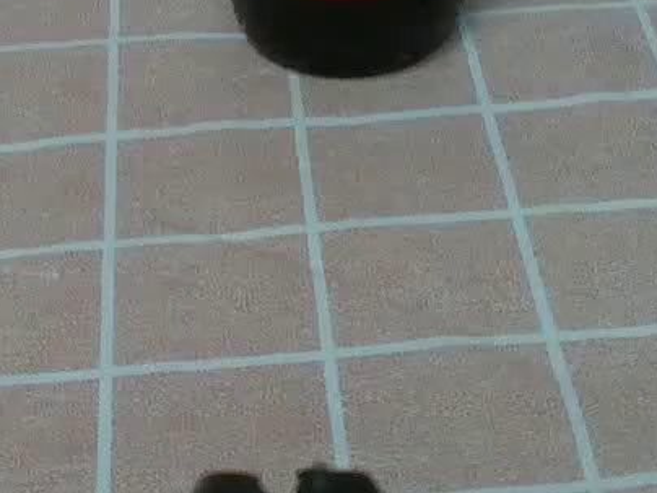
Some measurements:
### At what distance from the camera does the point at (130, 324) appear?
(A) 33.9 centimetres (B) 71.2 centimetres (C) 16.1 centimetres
(A) 33.9 centimetres

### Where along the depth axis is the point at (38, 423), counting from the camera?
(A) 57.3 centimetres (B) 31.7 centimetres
(B) 31.7 centimetres

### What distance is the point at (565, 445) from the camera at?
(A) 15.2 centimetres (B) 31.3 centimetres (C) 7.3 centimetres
(B) 31.3 centimetres

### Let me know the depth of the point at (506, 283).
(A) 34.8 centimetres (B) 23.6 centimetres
(A) 34.8 centimetres

